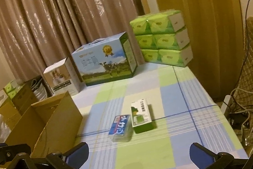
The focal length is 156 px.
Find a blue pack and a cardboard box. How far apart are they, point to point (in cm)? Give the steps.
Blue pack: pixel (120, 128), depth ≈ 43.7 cm
Cardboard box: pixel (60, 125), depth ≈ 43.4 cm
Offset across the image ≈ 18.9 cm
Depth offset = 43.7 - 43.4 = 0.3 cm
Straight-line distance = √(offset across the image² + depth offset²) = √(18.9² + 0.3²) = 18.9 cm
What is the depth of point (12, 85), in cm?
119.4
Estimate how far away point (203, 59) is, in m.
0.822
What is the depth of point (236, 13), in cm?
65.4
